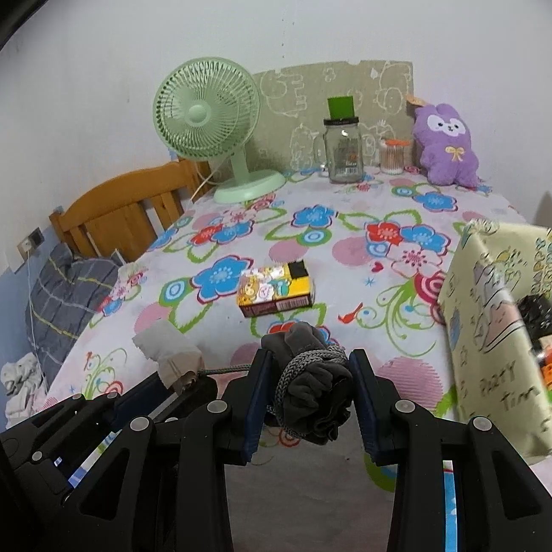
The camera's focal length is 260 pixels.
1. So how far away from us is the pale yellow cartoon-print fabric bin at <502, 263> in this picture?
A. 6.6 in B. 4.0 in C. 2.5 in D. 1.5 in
A
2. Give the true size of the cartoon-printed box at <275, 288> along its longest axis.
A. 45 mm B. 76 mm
B
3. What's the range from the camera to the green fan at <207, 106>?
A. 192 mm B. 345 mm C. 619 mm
B
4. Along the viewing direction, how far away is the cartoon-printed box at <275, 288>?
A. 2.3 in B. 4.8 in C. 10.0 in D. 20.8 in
C
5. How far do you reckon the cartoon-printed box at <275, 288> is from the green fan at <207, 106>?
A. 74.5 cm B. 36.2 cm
B
